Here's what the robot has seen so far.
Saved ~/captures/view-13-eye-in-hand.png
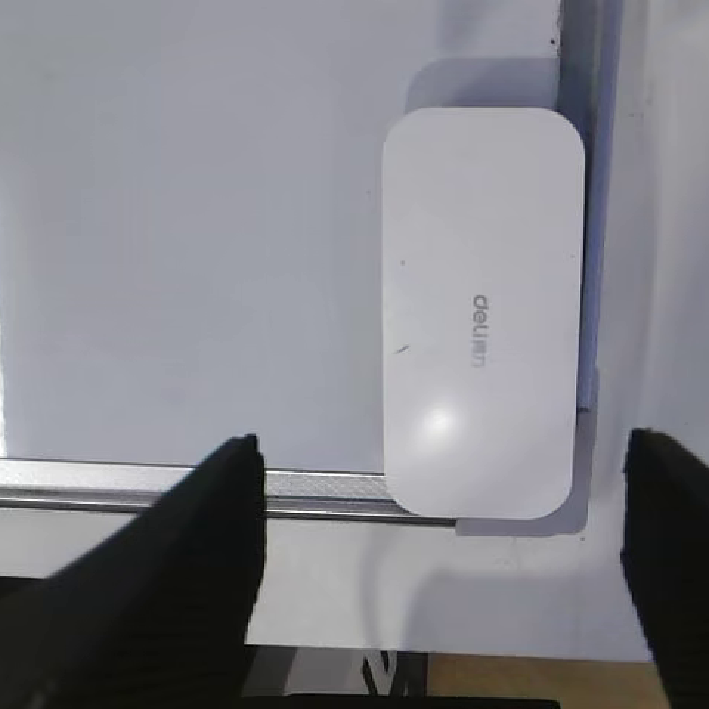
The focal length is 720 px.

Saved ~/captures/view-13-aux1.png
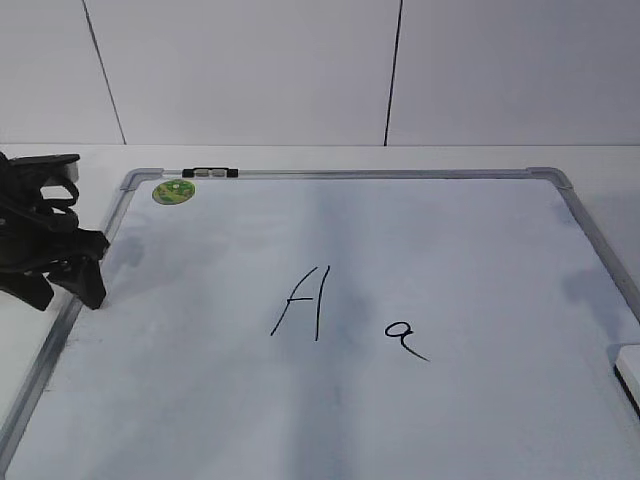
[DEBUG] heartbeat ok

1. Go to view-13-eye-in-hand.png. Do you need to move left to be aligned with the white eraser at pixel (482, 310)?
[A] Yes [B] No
[B]
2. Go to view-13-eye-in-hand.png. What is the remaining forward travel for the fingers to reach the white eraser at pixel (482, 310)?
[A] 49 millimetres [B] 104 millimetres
[B]
